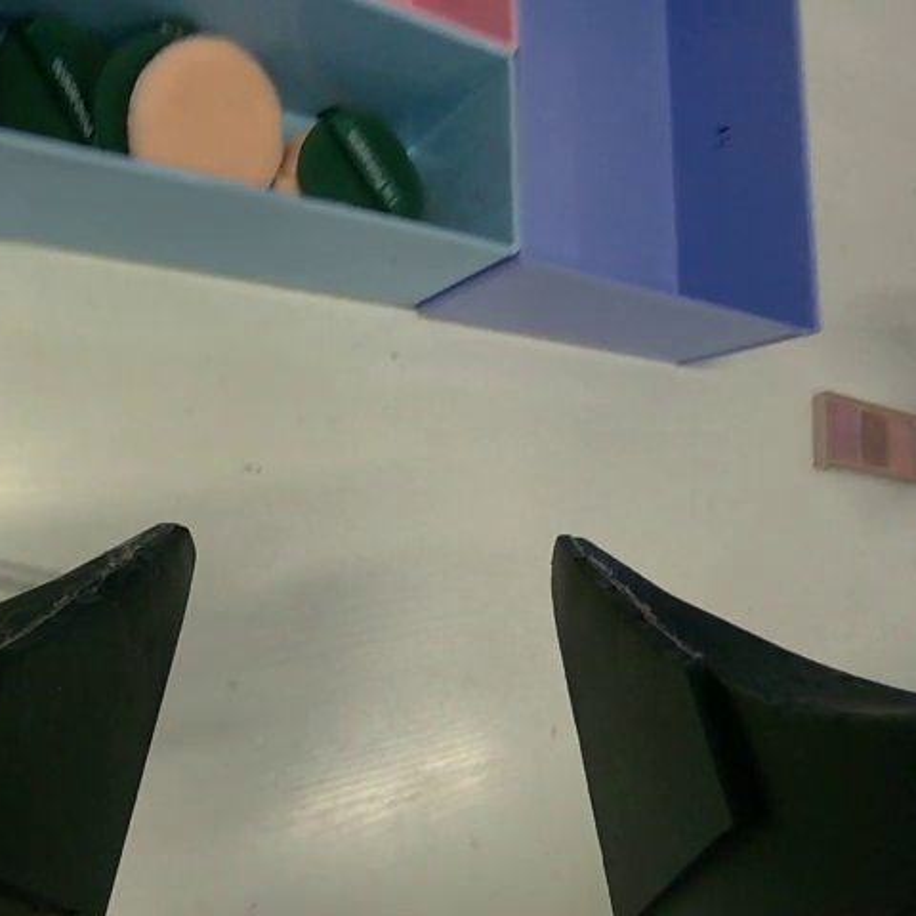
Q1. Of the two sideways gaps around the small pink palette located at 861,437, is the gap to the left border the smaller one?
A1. no

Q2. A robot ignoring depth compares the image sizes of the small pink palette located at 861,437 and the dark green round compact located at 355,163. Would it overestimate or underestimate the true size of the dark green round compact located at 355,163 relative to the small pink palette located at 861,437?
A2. overestimate

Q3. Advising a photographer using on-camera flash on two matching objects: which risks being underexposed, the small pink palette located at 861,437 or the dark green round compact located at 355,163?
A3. the small pink palette

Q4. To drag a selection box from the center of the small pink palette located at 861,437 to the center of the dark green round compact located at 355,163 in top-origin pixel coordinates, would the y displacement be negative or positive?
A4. negative

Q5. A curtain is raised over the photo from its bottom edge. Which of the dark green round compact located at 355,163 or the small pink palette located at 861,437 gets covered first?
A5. the small pink palette

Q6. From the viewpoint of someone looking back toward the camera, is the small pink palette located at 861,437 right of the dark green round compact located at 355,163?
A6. no

